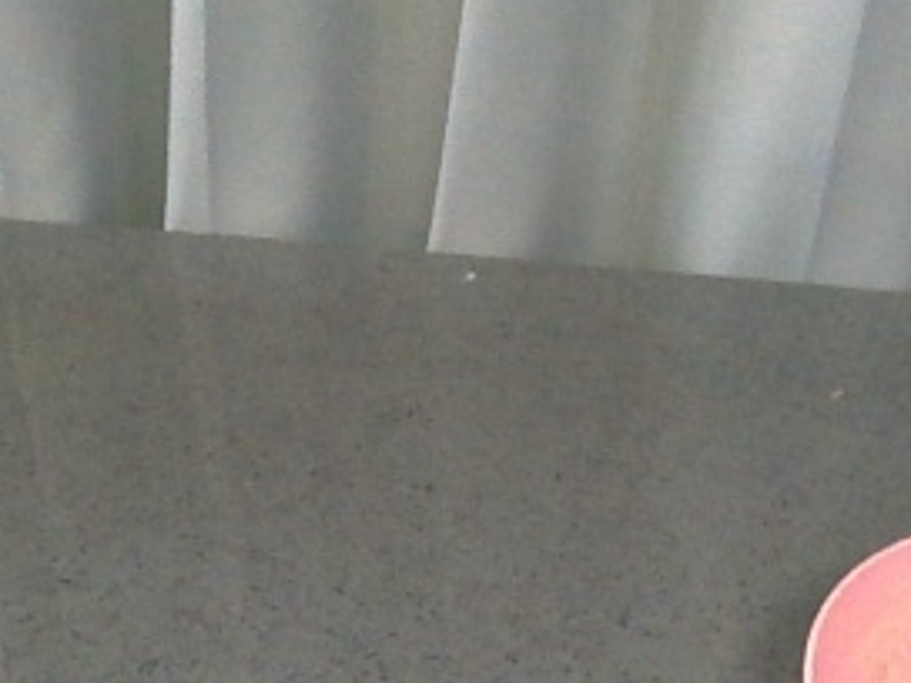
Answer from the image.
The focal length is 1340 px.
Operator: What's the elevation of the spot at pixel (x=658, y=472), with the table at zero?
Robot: 0.0 cm.
